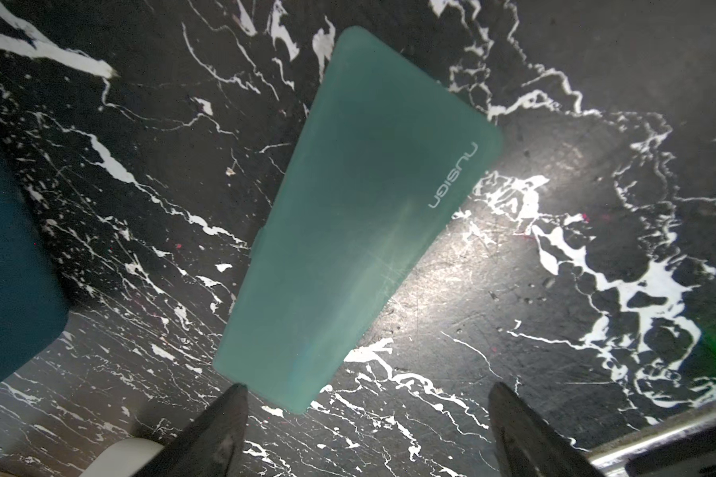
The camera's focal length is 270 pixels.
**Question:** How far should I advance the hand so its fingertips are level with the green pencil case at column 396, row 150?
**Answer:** About 4.4 centimetres.

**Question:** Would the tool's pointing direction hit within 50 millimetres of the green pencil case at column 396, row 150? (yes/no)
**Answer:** No.

